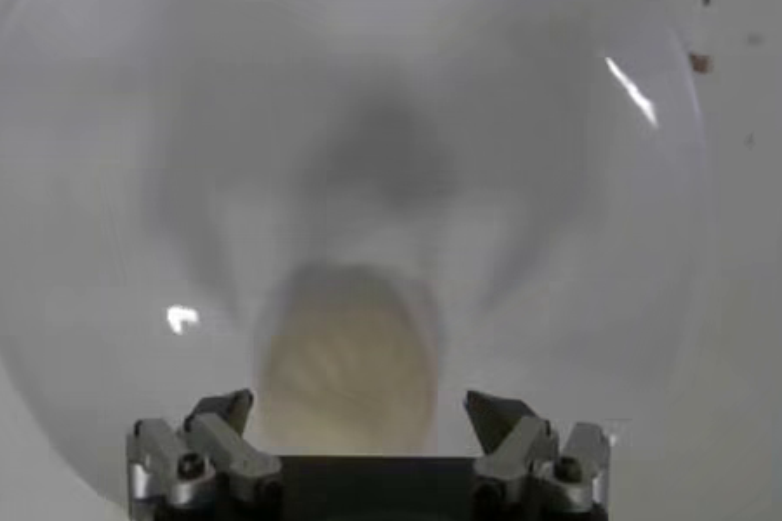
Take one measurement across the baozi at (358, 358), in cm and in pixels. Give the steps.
True span ≈ 8.1 cm
Opposite edges: (265, 358), (438, 358)
Span in the image = 438 - 265 = 173 px
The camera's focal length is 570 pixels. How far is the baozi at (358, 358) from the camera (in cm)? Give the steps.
Depth = focal length × true span / span in the image = 570 × 8.1 / 173 = 26.7 cm
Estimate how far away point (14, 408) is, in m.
0.256
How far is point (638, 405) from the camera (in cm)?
26.3
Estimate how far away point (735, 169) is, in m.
0.277
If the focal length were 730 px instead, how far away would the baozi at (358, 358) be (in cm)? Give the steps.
Depth = focal length × true span / span in the image = 730 × 8.1 / 173 = 34.2 cm
